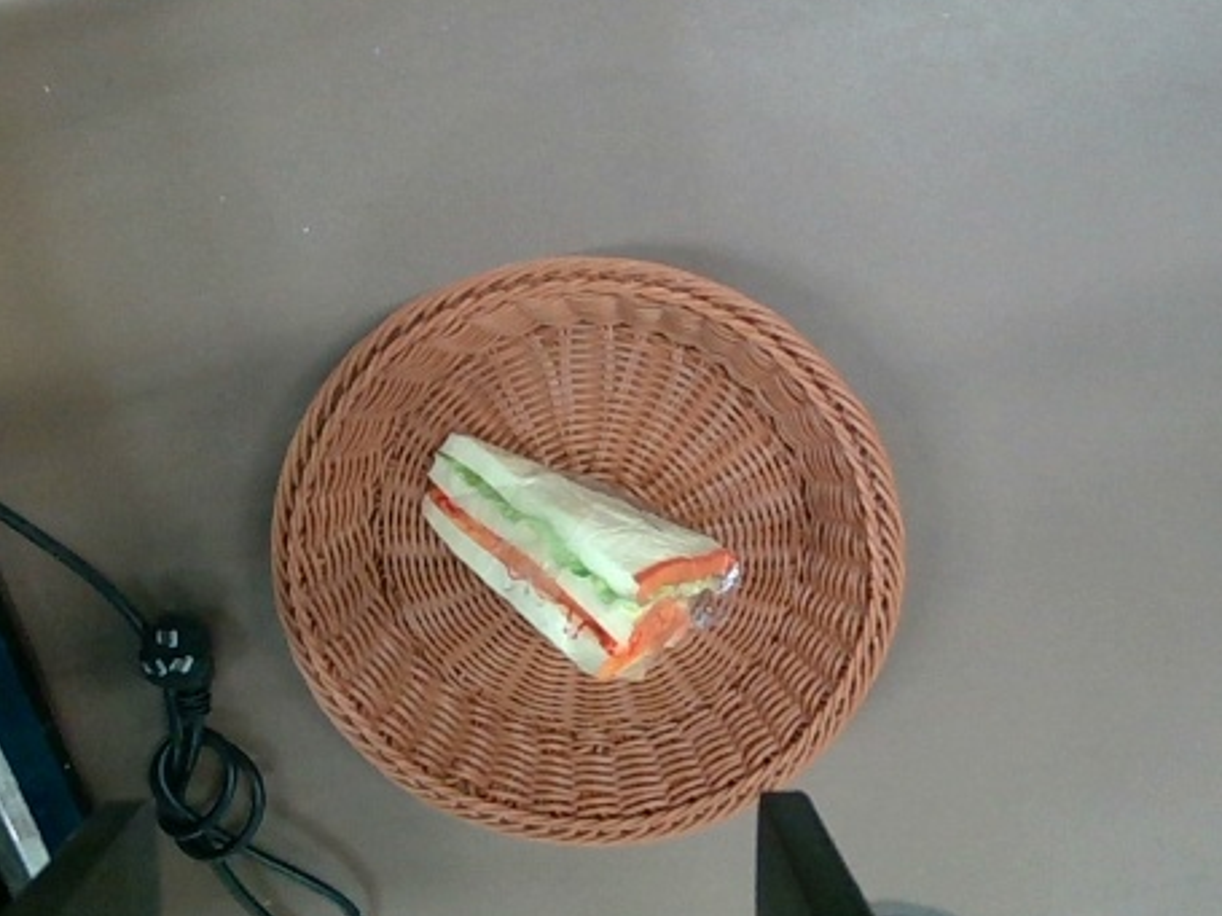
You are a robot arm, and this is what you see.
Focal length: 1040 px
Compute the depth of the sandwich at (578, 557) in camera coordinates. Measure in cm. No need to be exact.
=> 44 centimetres, roughly.
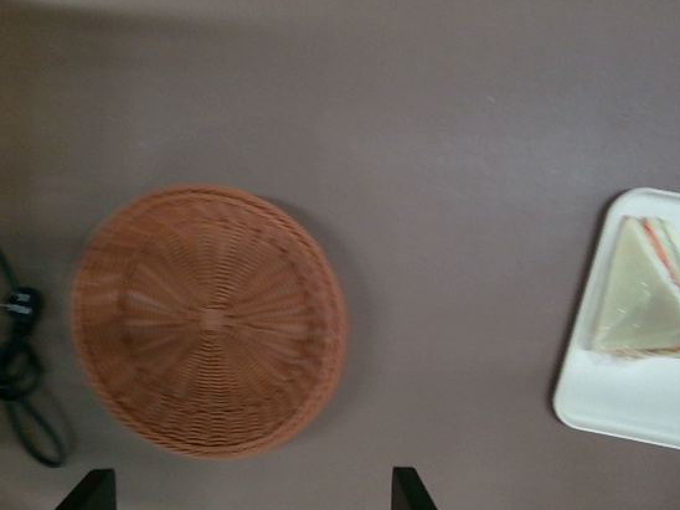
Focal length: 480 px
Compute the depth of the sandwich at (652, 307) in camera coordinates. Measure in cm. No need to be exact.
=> 48 centimetres, roughly.
